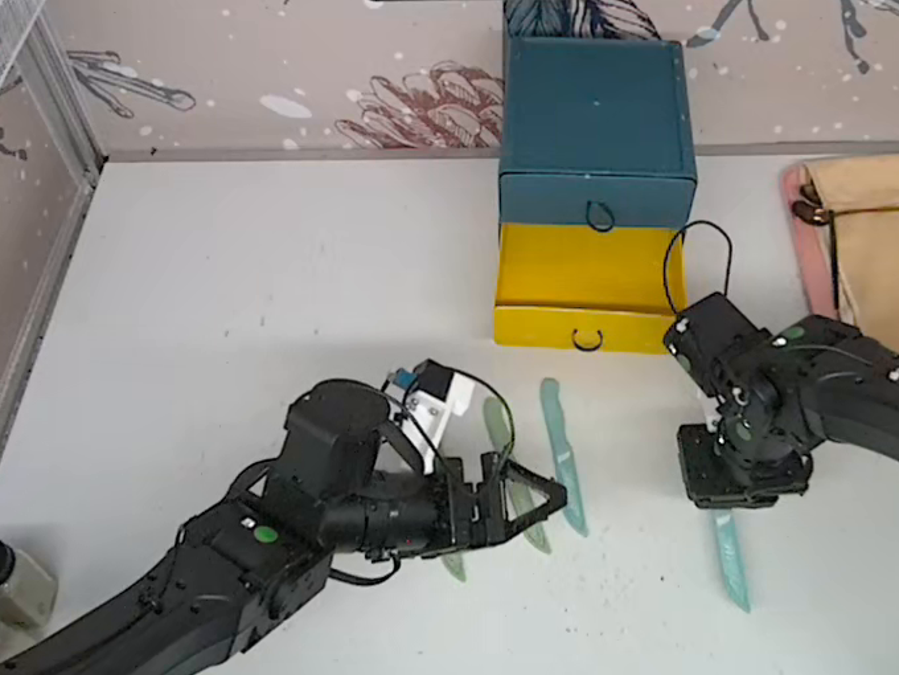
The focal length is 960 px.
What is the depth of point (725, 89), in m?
1.226
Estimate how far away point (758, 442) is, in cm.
73.7
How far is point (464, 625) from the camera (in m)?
0.867
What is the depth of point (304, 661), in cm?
84.0
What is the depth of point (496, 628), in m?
0.854
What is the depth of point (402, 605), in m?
0.866
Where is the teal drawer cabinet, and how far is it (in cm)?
(602, 131), 94.5 cm
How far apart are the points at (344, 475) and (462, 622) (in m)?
0.291
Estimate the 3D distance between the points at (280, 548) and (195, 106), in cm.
75.4
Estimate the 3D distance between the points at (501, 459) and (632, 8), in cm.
63.4
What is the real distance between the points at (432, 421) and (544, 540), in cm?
22.3
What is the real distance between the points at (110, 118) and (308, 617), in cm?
69.4
